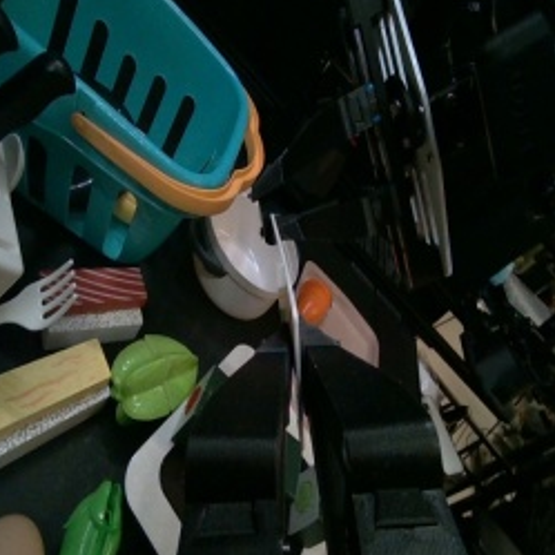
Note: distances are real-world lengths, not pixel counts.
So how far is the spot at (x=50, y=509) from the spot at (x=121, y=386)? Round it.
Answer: 6 centimeters
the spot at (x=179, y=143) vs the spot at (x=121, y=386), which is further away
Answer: the spot at (x=179, y=143)
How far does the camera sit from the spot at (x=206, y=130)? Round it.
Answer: 32 centimeters
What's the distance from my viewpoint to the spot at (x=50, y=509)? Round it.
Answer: 19 centimeters
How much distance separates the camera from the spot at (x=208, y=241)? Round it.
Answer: 30 centimeters
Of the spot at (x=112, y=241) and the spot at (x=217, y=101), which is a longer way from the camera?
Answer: the spot at (x=217, y=101)
